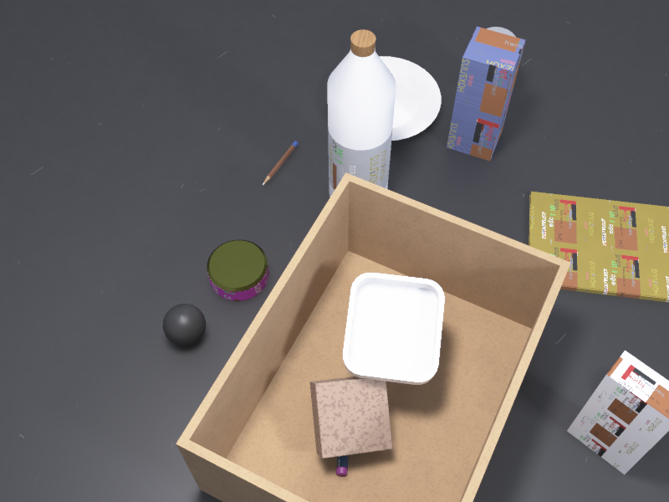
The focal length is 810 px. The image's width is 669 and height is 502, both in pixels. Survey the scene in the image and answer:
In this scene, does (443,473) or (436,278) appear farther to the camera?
(436,278)

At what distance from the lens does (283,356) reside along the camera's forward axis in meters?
1.071

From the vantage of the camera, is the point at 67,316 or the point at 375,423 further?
the point at 67,316

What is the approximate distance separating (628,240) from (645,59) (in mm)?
386

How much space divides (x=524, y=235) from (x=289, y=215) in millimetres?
349

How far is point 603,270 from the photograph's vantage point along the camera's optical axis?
3.745 ft

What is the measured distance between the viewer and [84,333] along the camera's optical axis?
3.621ft

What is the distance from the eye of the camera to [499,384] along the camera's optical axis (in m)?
1.058

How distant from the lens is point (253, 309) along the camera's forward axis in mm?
1122

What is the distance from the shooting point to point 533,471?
1.000 metres

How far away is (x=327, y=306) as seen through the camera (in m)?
1.120

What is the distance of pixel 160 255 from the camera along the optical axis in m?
1.169

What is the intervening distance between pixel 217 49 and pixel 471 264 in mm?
628

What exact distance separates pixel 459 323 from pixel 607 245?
254mm

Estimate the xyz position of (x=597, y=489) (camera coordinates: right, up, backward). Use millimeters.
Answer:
(322, -292, -988)

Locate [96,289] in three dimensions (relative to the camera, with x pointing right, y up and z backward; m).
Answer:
(-0.336, -0.055, -1.140)

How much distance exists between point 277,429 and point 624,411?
41.9 cm

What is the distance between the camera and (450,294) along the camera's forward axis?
1129 millimetres

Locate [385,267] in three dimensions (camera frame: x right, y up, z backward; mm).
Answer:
(72, -23, -1154)

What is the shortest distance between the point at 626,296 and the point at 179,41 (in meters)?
0.848

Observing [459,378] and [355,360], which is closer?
[355,360]
